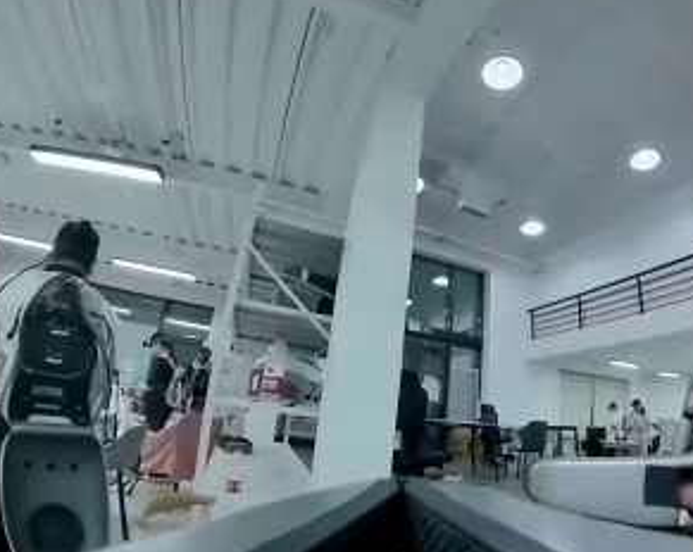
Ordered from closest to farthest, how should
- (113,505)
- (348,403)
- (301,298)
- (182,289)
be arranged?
(348,403) < (301,298) < (113,505) < (182,289)

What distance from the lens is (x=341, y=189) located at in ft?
10.73

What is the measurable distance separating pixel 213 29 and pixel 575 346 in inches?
290.28

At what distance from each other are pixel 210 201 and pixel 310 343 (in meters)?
2.35

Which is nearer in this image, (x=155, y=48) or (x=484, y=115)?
(x=155, y=48)

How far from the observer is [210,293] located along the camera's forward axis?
5.65 m

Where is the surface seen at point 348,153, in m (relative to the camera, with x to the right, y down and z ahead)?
(0.007, -0.990, 2.821)

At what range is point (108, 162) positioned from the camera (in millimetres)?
2634

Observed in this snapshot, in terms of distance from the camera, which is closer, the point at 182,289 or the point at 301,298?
the point at 301,298

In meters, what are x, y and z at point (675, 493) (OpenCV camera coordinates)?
(0.133, 0.089, 0.093)

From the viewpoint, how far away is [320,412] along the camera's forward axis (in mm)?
1407

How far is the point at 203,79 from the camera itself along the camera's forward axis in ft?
7.52

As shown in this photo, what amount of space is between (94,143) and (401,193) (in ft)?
10.06

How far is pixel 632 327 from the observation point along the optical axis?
513.2cm

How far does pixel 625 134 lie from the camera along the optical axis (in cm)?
440.4

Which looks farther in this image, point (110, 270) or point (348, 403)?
point (110, 270)

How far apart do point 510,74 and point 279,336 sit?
4.57 m

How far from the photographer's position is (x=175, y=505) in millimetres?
1004

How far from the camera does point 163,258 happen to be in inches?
203.27

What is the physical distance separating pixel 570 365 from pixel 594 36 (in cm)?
623.2

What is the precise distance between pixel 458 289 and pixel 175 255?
17.489 ft

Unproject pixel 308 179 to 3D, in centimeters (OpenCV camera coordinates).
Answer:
(-35.4, -88.1, 323.7)

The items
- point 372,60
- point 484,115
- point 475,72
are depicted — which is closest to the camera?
point 372,60
